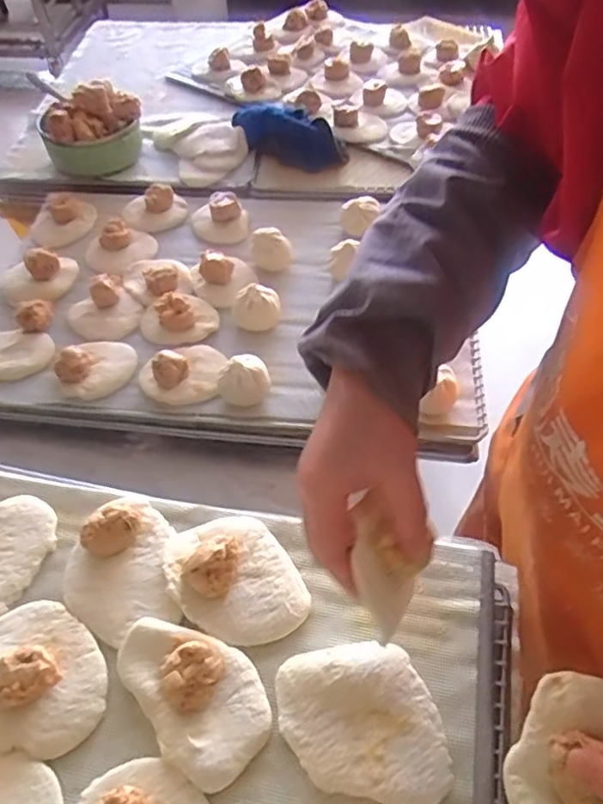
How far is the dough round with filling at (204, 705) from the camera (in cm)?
40.3
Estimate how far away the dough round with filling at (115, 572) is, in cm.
45.8
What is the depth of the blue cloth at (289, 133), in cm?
91.5
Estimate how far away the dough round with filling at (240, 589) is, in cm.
45.1
